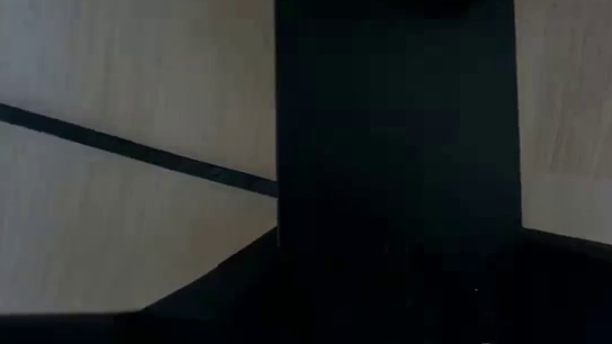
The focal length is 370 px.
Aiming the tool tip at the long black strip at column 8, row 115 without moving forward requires 0.122 m to the left and 0.033 m up.
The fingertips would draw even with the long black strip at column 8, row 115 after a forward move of 0.018 m.
